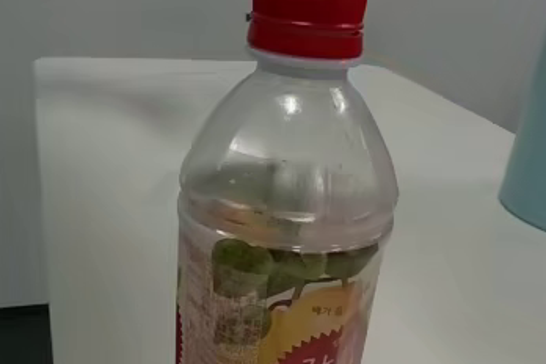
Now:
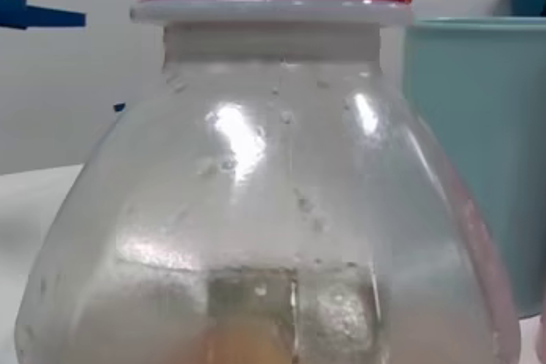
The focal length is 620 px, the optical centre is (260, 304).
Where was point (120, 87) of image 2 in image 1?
out of view
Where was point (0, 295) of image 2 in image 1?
[150, 151]
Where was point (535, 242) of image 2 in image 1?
out of view
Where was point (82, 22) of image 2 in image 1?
out of view
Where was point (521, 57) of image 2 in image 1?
out of view
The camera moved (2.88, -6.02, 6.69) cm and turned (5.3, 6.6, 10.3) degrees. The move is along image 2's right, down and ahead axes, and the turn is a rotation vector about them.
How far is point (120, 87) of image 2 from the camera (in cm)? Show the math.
In image 1: out of view, so can't triangulate
Depth ≈ 143.9 cm
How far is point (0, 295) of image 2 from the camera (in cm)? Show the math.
In image 1: (150, 151)
Lens distortion: small
Without the rotation = (150, 151) rotated by (-5.3, -6.6, -10.3) degrees = (56, 235)
Parallax in y = 235 − 295 = -60 px
Pixels from centre = 235 − 304 = -69 px
Depth = (focal length × move down − pixels from centre × move ahead) / parallax = (620 × (-6.02) − (-69) × 6.69) / (-60) = (-3732.4 − (-461.61)) / (-60) = -3270.79 / (-60) = 54.5 cm
